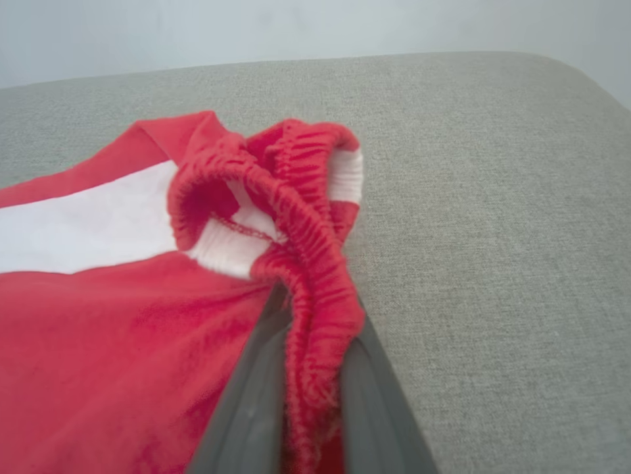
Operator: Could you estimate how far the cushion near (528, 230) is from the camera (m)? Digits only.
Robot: 0.166
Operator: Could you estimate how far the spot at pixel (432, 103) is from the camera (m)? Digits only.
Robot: 0.252
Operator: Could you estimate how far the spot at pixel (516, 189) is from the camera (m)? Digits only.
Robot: 0.185
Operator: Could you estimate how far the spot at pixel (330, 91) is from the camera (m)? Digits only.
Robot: 0.274
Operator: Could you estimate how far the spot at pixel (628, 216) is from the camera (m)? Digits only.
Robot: 0.169
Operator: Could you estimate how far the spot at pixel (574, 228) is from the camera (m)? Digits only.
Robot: 0.165
